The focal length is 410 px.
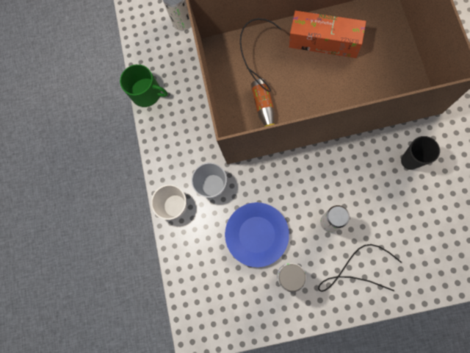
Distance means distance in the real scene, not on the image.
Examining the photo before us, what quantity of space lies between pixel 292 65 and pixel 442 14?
1.280ft

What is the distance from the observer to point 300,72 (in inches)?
45.86

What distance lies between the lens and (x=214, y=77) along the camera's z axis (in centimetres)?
118.5

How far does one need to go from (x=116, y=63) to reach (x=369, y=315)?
1.61 metres

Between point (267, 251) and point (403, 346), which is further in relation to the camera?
point (403, 346)

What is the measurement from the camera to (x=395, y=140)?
1102mm

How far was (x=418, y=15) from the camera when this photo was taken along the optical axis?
109.7 cm

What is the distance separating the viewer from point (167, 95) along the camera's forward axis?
1.15 meters

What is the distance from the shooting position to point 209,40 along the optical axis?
1212mm

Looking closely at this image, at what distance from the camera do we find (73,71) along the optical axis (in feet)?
6.58

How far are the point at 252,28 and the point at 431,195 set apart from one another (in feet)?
2.25

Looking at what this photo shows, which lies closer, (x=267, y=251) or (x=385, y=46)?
(x=267, y=251)

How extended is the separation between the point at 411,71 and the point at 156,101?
72.5 centimetres

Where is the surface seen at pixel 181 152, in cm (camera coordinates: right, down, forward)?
(-15.0, -6.7, 114.9)

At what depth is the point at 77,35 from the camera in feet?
6.72

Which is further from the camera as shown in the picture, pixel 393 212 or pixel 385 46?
pixel 385 46

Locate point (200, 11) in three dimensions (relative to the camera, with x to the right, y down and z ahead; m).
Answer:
(-0.091, -0.441, 1.093)
